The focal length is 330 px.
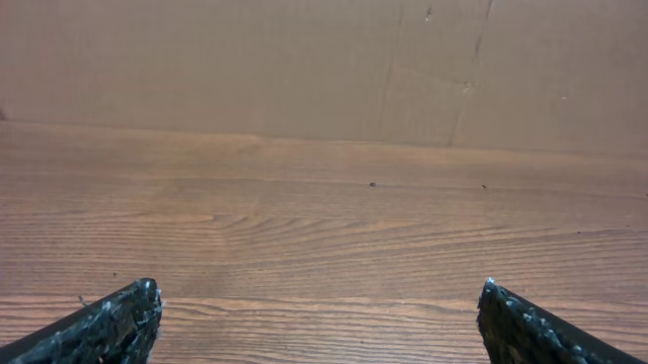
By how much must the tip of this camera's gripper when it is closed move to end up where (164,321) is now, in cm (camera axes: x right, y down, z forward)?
(-13.1, 8.0, 17.3)

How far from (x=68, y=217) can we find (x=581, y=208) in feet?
2.225

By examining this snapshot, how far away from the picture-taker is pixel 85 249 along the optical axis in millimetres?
328

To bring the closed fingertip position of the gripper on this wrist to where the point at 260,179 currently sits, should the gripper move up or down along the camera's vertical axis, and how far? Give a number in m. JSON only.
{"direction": "up", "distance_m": 0.038}

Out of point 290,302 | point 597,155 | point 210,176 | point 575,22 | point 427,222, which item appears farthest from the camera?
point 597,155

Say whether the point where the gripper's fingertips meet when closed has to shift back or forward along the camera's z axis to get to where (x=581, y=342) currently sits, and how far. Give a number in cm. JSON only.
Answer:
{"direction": "back", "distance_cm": 3.3}

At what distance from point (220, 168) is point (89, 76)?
0.294 m

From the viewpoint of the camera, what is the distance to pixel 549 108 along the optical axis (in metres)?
0.626

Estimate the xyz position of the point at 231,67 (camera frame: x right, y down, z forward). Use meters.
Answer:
(-0.159, -0.196, 0.557)

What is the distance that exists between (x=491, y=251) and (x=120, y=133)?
23.60 inches

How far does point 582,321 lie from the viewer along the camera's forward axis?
0.998ft

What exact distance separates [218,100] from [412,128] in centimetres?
36.2

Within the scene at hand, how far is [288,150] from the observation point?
56.6 centimetres

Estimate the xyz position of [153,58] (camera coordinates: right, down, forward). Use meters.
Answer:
(-0.285, -0.207, 0.542)

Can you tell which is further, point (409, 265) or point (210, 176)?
point (210, 176)

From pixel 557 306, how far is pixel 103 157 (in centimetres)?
60.6

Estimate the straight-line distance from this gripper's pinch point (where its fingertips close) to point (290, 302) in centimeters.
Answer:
21.5

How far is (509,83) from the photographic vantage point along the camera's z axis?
1.961 feet

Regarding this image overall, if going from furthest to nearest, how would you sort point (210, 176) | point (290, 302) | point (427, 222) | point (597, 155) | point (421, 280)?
point (597, 155) > point (210, 176) > point (427, 222) > point (421, 280) > point (290, 302)

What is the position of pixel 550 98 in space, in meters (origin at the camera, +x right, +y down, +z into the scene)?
(0.425, -0.159, 0.616)

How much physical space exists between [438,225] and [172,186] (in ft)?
1.155

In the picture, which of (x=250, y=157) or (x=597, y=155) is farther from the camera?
(x=597, y=155)

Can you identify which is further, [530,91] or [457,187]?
[530,91]

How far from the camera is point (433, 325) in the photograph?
0.287 metres

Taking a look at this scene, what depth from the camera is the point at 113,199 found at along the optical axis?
1.325 ft

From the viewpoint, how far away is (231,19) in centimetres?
52.3

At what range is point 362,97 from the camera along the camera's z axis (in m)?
0.595
